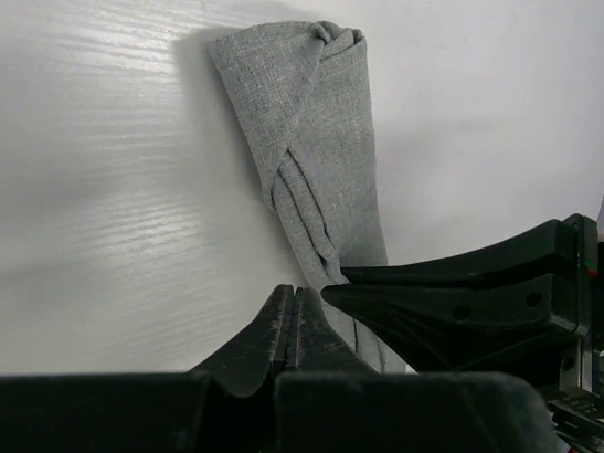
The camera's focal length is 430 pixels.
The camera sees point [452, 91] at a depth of thirty-three centimetres.
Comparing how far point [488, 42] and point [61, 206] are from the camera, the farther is point [488, 42].
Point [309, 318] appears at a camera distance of eleven centimetres.
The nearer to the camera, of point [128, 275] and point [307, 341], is point [307, 341].
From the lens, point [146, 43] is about eighteen centimetres away.
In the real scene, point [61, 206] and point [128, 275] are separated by four centimetres, point to point.
